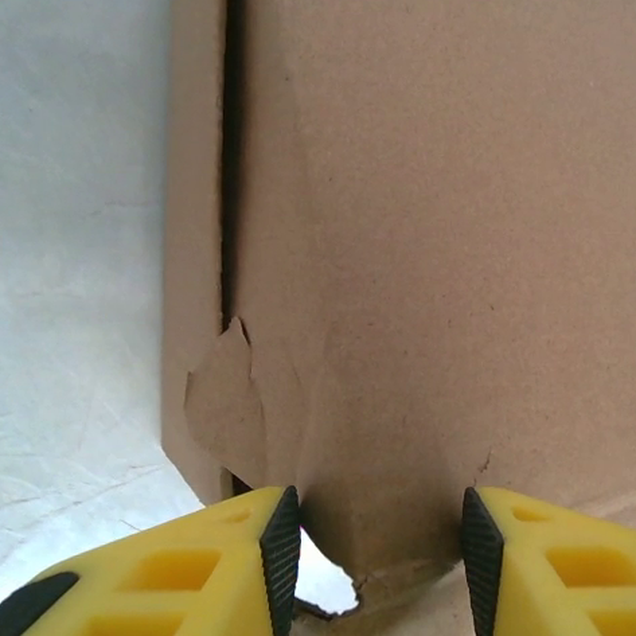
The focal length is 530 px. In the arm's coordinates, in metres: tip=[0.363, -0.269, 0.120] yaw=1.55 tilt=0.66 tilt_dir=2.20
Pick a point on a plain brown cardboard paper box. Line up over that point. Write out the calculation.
Plain brown cardboard paper box: pixel (502, 225)
Where the gripper would land: (380, 514)
Gap right in the picture ≈ 0.045 m
Gap up in the picture ≈ 0.054 m
Picture right, in the arm's axes = (cos(yaw), sin(yaw)) = (cos(1.55), sin(1.55)) = (0.021, 1.000)
Picture up, in the arm's axes = (-sin(yaw), cos(yaw)) = (-1.000, 0.021)
Move = gap right × picture right + gap up × picture up = 0.045 × (0.021, 1.000) + 0.054 × (-1.000, 0.021) = (-0.053, 0.046) m
New position = tip + move = (0.363, -0.269) + (-0.053, 0.046) = (0.310, -0.223) m
Length of the move = √((-0.053)² + 0.046²) = 0.070 m
Lined up to begin with (within 0.02 m)? 0.070 ≥ 0.02, so no
